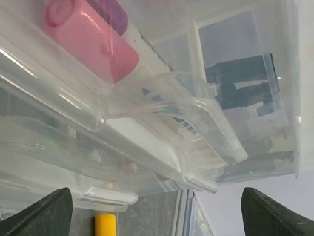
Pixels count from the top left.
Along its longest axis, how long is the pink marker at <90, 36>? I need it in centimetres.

3.0 centimetres

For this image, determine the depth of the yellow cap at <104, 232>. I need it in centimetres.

31.5 centimetres

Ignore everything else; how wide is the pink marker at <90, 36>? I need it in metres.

0.013 metres

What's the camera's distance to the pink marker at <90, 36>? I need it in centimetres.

8.4 centimetres

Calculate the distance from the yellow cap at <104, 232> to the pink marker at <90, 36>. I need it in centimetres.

25.7 centimetres

